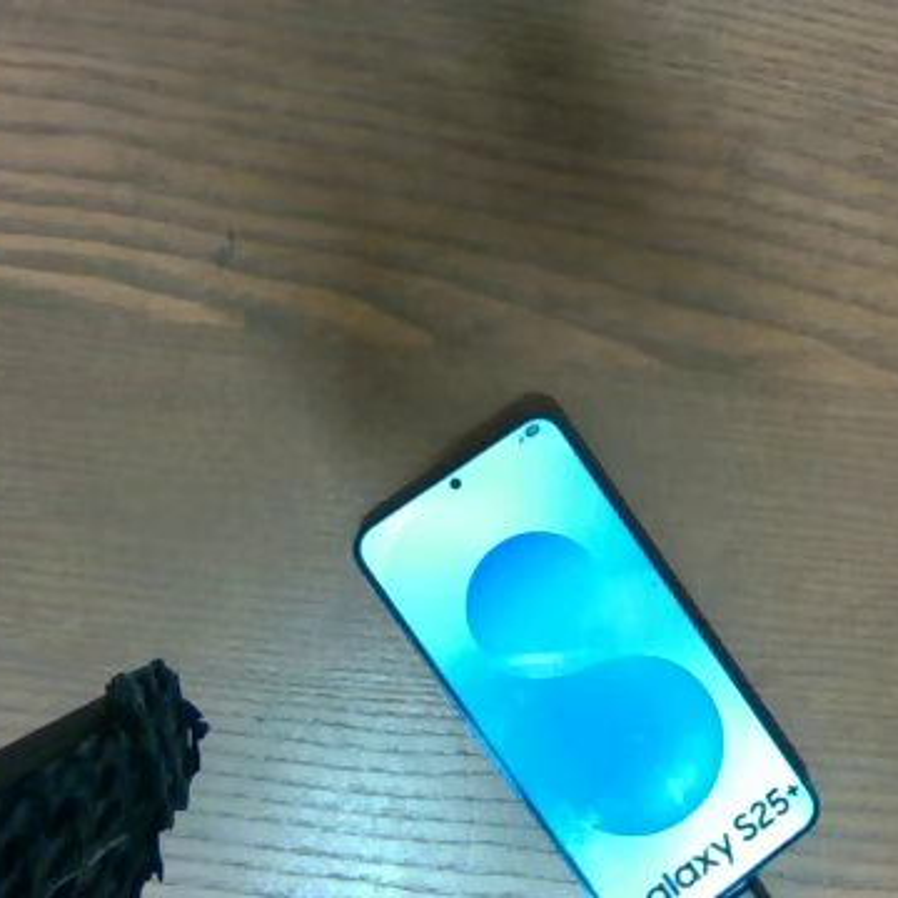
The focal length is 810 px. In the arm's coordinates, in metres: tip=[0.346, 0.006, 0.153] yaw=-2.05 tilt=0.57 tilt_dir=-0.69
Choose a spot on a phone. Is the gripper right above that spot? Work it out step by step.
Phone: at (522, 577)
Going straight down, the gripper lands at: (498, 609)
Offset right in the picture ≈ 0.007 m
Offset up in the picture ≈ 0.010 m
Picture right, in the arm's axes = (cos(yaw), sin(yaw)) = (cos(-2.05), sin(-2.05)) = (-0.461, -0.887)
Picture up, in the arm's axes = (-sin(yaw), cos(yaw)) = (0.887, -0.461)
Move = offset right * picture right + offset up * picture up = 0.007 * (-0.461, -0.887) + 0.010 * (0.887, -0.461) = (0.006, -0.011) m
Target = tip + move = (0.346, 0.006) + (0.006, -0.011) = (0.352, -0.005) m
Distance to move = sqrt(0.006^2 + (-0.011)^2) = 0.013 m
Lined up (within 0.02 m)? 0.013 < 0.02, so yes
